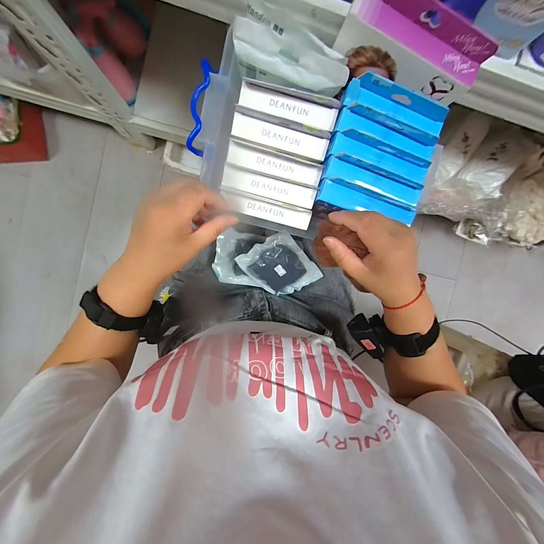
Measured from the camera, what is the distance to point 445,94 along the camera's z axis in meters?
0.279

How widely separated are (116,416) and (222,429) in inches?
2.88

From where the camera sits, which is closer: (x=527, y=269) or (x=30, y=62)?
(x=30, y=62)

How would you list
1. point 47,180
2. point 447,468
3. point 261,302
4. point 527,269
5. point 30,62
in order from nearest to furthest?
point 447,468 → point 261,302 → point 30,62 → point 47,180 → point 527,269

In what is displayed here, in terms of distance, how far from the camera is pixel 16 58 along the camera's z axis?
1.830 ft

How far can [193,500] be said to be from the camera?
13.7cm

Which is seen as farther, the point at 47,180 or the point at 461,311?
the point at 461,311

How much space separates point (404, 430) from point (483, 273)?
1084 millimetres

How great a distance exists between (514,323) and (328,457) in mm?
1297

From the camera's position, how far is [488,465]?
0.188 metres

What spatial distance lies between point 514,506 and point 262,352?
0.656 feet

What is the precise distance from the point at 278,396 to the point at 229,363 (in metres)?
0.049

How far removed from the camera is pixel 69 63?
1.570 ft

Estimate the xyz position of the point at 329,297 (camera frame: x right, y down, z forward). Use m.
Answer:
(0.112, 0.049, 0.473)

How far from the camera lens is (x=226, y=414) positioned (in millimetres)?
180

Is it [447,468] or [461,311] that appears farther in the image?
[461,311]

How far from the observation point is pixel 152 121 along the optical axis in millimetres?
688

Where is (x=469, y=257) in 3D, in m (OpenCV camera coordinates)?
(0.783, -0.058, 0.962)

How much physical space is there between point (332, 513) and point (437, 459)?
0.313ft

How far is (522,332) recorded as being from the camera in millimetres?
1022

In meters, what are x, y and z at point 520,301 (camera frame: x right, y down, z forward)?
(1.032, 0.124, 1.009)

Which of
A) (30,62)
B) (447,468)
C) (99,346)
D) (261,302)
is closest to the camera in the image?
(447,468)

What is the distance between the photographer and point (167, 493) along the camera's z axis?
131mm
